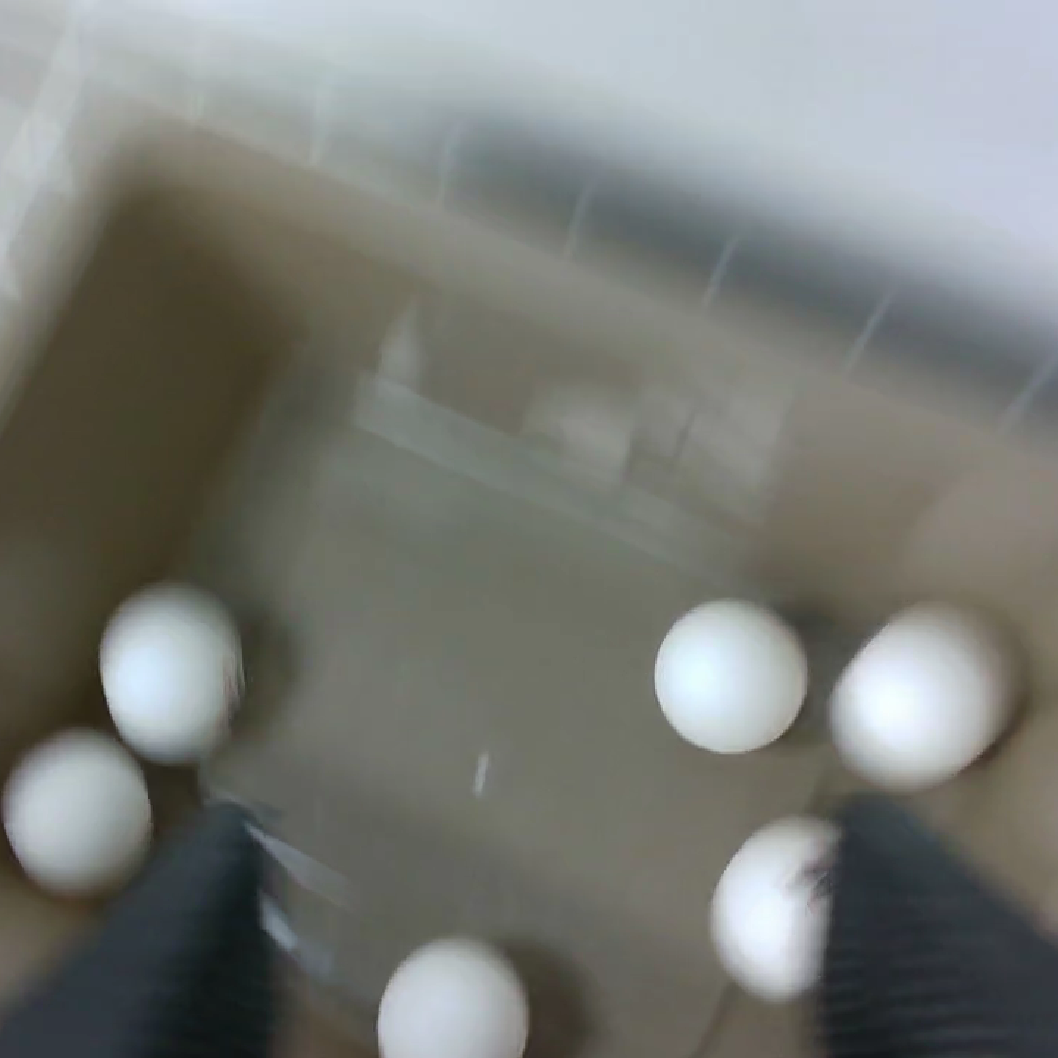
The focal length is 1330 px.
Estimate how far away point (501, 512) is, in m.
0.40
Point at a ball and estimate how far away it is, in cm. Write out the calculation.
Pixel: (731, 659)
Edges: (730, 600), (730, 753)
Size in the image = 753 - 600 = 153 px
True size ≈ 4.1 cm
Depth = focal length × true size / size in the image = 1330 × 4.1 / 153 = 35.6 cm
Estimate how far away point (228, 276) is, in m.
0.38
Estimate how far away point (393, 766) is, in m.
0.39
